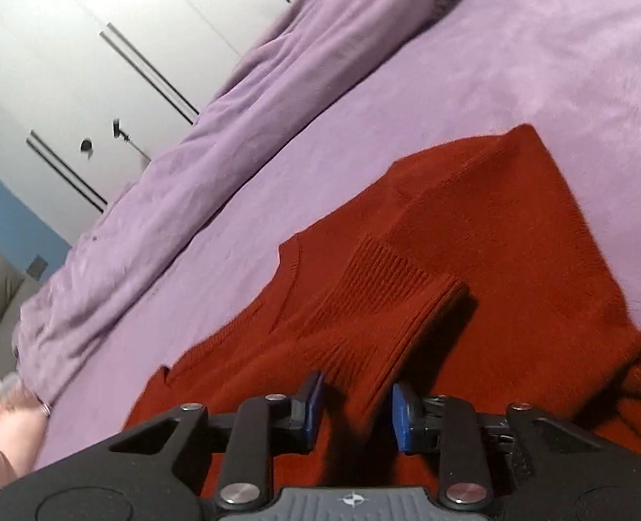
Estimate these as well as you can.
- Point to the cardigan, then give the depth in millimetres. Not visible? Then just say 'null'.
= (503, 220), 151 millimeters
